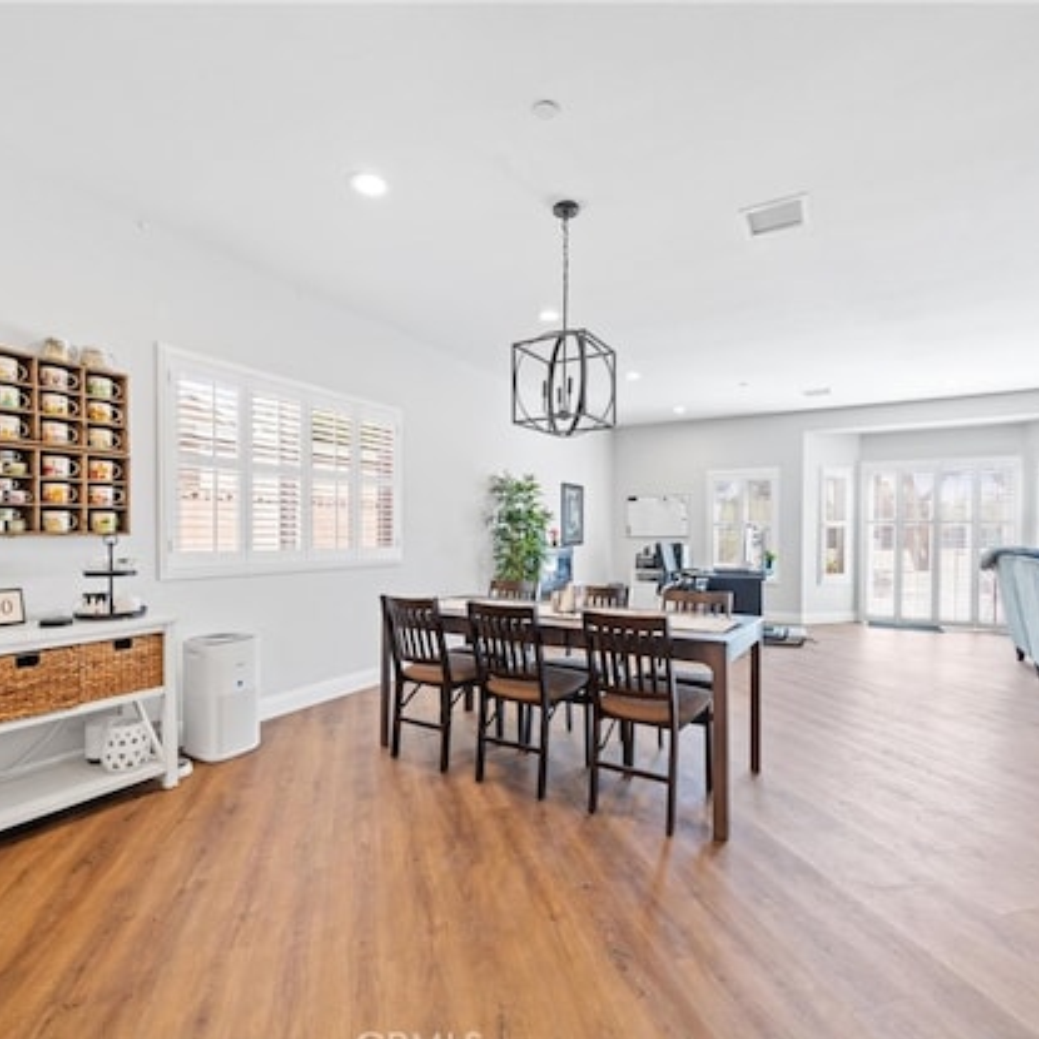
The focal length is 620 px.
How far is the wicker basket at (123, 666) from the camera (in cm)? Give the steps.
Opposite edges: (82, 673), (165, 660)
Actual span: about 37.4 cm
Span in the image = sqrt((165 - 82)^2 + (673 - 660)^2) = 84 px
Depth = focal length * actual span / span in the image = 620 * 37.4 / 84 = 276.0 cm
